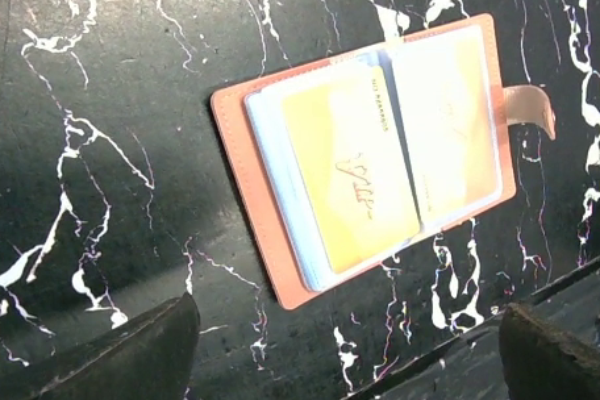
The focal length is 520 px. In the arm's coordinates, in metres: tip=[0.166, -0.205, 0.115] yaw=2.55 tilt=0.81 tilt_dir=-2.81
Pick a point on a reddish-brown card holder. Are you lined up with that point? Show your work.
Reddish-brown card holder: pixel (267, 232)
Spot straight below the gripper: (231, 239)
Offset right in the image ≈ 0.015 m
Offset up in the image ≈ 0.003 m
Image right, in the arm's axes = (cos(yaw), sin(yaw)) = (cos(2.55), sin(2.55)) = (-0.830, 0.558)
Image up, in the arm's axes = (-sin(yaw), cos(yaw)) = (-0.558, -0.830)
Move = offset right × image right + offset up × image up = 0.015 × (-0.830, 0.558) + 0.003 × (-0.558, -0.830) = (-0.014, 0.006) m
New position = tip + move = (0.166, -0.205) + (-0.014, 0.006) = (0.152, -0.199) m
Length of the move = √((-0.014)² + 0.006²) = 0.015 m
Lined up (within 0.02 m)? 0.015 < 0.02, so yes
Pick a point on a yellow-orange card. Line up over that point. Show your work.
Yellow-orange card: pixel (349, 173)
Spot straight below the gripper: (231, 239)
Offset right in the image ≈ 0.052 m
Offset up in the image ≈ 0.028 m
Image right, in the arm's axes = (cos(yaw), sin(yaw)) = (cos(2.55), sin(2.55)) = (-0.830, 0.558)
Image up, in the arm's axes = (-sin(yaw), cos(yaw)) = (-0.558, -0.830)
Move = offset right × image right + offset up × image up = 0.052 × (-0.830, 0.558) + 0.028 × (-0.558, -0.830) = (-0.059, 0.006) m
New position = tip + move = (0.166, -0.205) + (-0.059, 0.006) = (0.107, -0.199) m
Length of the move = √((-0.059)² + 0.006²) = 0.059 m
Lined up before the move (within 0.02 m)? 0.059 ≥ 0.02, so no
